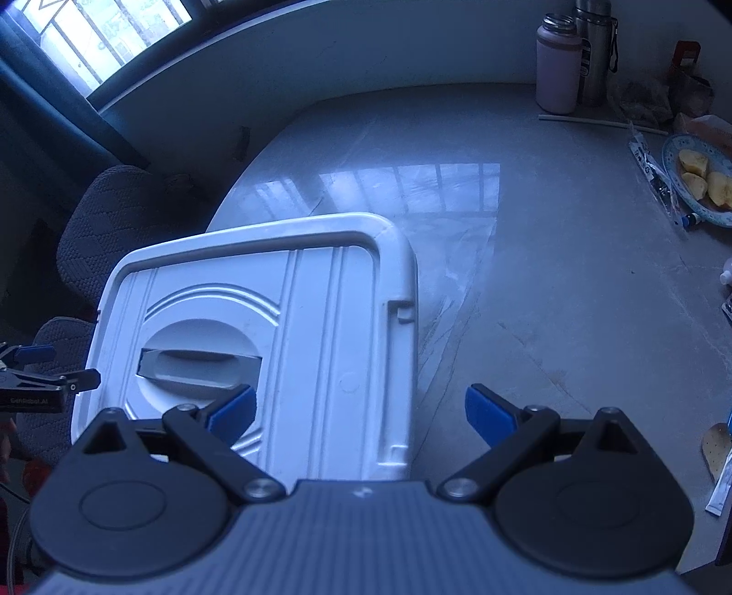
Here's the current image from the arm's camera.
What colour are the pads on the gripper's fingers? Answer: The pads are blue.
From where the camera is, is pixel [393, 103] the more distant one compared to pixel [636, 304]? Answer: Yes
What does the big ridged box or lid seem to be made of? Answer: It seems to be made of plastic.
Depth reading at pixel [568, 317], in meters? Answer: 0.296
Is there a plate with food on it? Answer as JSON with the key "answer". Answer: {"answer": "yes"}
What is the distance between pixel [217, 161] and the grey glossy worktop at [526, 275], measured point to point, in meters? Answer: 0.873
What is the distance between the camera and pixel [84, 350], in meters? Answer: 0.592
